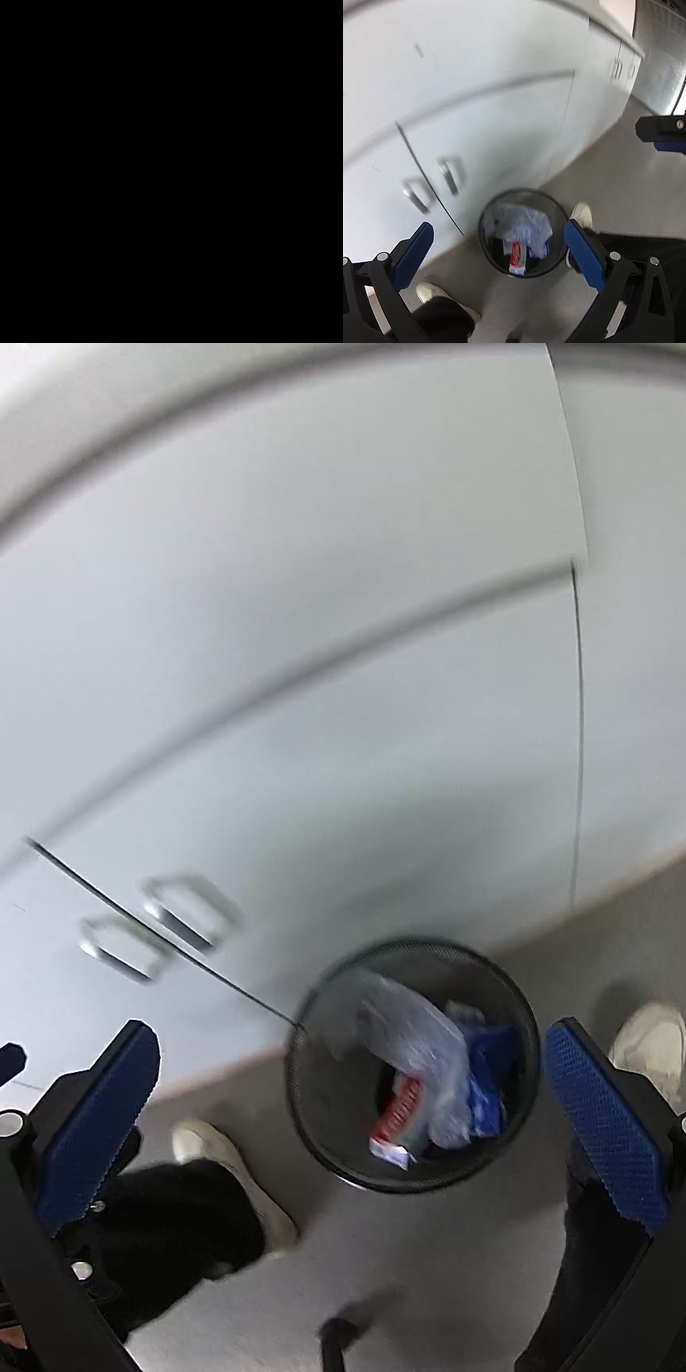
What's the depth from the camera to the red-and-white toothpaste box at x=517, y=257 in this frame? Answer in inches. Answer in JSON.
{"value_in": 17.9}
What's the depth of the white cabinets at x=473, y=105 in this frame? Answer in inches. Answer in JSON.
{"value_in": 8.2}
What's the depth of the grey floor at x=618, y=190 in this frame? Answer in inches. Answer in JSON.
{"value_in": 33.3}
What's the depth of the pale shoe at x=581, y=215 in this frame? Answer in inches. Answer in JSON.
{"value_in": 24.4}
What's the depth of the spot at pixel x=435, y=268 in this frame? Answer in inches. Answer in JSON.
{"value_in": 20.0}
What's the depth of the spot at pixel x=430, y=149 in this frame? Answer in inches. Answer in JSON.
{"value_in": 8.2}
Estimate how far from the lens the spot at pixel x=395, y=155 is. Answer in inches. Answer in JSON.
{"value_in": 6.6}
